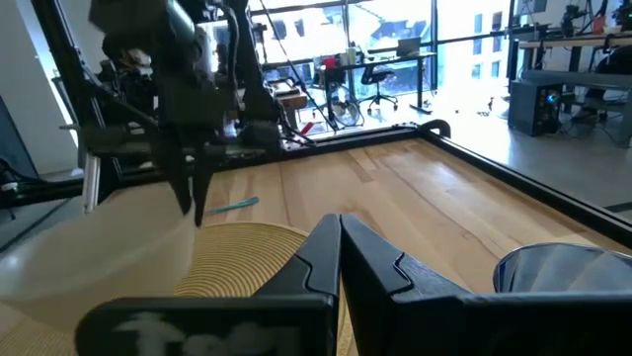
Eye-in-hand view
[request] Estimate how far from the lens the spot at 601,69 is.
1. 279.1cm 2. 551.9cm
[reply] 1
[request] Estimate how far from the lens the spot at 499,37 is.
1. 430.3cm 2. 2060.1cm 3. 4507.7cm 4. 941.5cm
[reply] 1
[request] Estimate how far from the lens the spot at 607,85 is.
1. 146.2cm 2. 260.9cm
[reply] 2
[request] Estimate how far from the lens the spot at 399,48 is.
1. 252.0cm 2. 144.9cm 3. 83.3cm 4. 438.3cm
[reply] 4
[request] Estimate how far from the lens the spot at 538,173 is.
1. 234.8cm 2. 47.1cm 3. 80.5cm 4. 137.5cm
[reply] 1
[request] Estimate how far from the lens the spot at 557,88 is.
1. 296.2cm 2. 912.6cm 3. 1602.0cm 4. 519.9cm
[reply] 1
